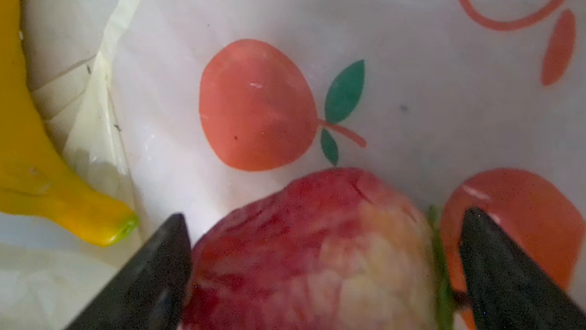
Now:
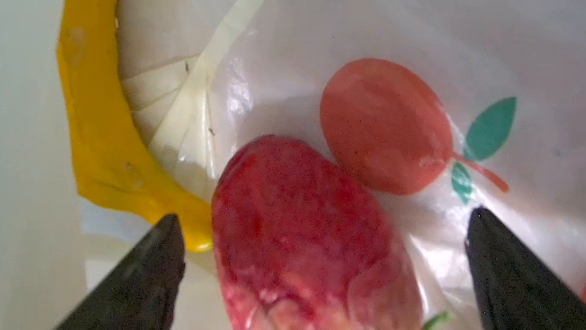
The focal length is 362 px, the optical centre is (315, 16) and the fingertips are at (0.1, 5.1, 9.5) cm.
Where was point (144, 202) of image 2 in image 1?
[52, 205]
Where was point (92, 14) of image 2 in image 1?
out of view
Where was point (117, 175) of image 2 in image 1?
[22, 180]
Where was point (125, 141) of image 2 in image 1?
[33, 148]
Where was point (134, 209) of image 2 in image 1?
[42, 213]
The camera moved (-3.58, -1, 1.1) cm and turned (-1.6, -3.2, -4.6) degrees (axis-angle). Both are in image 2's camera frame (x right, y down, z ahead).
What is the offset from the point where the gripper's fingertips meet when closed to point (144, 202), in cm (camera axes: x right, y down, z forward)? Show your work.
Same point in image 1: (52, 205)
Lens distortion: small
Without the rotation = (52, 205) rotated by (1.6, 3.2, 4.6) degrees = (72, 166)
Parallax in x = 72 - 144 = -72 px
Pixels from centre = 72 - 315 = -243 px
Depth = (focal length * move right - pixels from centre * move ahead) / parallax = (362 * (-3.58) - (-243) * 1.1) / (-72) = (-1295.96 - (-267.3)) / (-72) = -1028.66 / (-72) = 14.3 cm
Right of the camera ≈ -6.8 cm
Down from the camera ≈ 6.9 cm
Offset = (right, down, depth) - fingertips = (-6.8, 6.9, 14.3) - (0.1, 5.1, 9.5) = (-6.9, 1.8, 4.8) cm
Would closing now pinch that exact spot? no
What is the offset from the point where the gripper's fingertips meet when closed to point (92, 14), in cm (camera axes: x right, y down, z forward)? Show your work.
Same point in image 1: out of view, so can't triangulate
Estimated depth ≈ 14.2 cm
Right of the camera = (x - centre x) * depth / focal length = (92 - 315) * 14.2 / 362 = -8.7 cm
Down from the camera = (y - centre y) * depth / focal length = (14 - 16) * 14.2 / 362 = -0.1 cm
Offset = (right, down, depth) - fingertips = (-8.7, -0.1, 14.2) - (0.1, 5.1, 9.5) = (-8.8, -5.2, 4.7) cm
Would closing now pinch that exact spot? no
